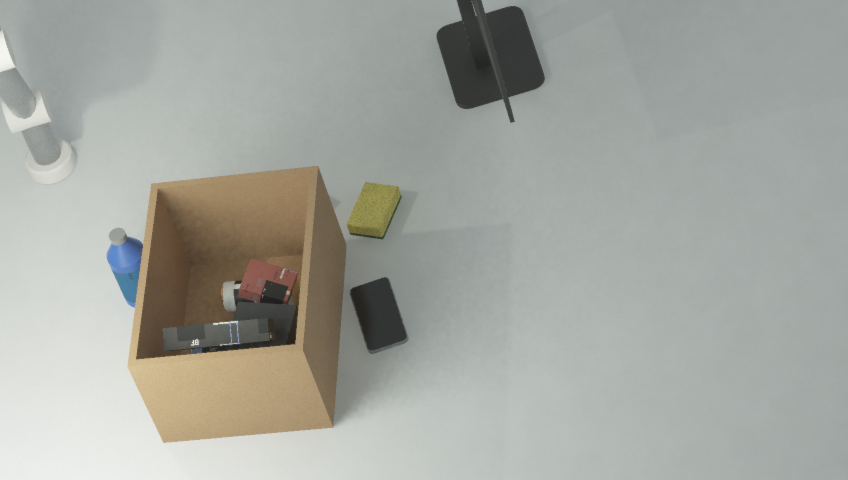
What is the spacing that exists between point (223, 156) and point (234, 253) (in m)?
0.264

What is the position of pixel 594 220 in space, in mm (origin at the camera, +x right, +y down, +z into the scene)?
(299, -34, 5146)

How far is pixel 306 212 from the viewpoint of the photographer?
514.1 centimetres

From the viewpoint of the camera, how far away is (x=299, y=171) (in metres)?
5.063

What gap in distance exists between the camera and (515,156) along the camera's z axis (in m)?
5.280

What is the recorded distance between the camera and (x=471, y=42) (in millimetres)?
5366

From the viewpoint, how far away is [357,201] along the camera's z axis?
5249mm

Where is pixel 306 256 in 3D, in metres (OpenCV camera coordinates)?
(-0.198, 0.028, 4.937)

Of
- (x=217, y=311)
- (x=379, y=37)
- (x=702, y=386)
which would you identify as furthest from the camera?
(x=379, y=37)

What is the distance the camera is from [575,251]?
16.766 feet

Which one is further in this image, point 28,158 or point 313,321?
point 28,158

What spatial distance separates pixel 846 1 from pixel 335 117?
0.962 m

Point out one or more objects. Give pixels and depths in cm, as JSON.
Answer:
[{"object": "sponge", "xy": [374, 210], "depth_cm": 522.7}, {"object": "monitor", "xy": [476, 61], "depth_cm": 540.5}]

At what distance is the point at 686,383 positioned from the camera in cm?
488.0

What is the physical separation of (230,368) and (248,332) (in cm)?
8.8

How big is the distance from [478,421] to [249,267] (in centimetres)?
50.4

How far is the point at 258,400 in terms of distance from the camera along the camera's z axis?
4.923m

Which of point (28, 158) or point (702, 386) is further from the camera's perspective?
point (28, 158)
